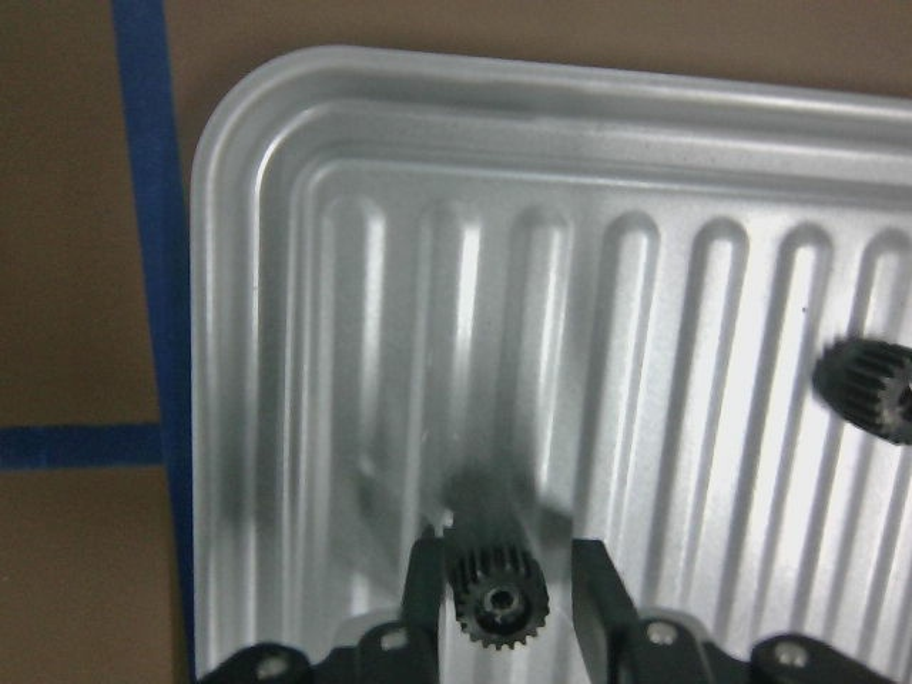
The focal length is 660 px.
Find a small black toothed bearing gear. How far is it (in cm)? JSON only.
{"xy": [499, 580], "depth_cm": 14.6}
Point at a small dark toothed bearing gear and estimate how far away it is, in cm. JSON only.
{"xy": [862, 376], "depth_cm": 14.7}
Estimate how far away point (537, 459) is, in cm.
15.2
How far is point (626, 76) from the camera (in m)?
0.133
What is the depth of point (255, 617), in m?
0.151
